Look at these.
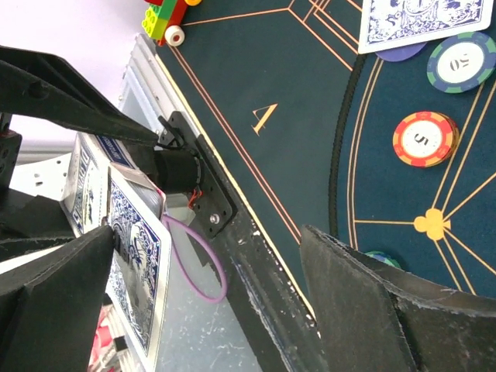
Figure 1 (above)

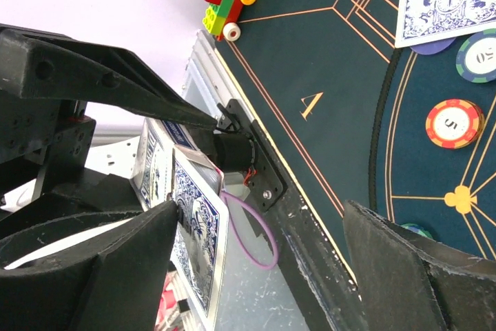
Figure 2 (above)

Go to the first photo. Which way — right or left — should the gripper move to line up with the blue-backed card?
Right.

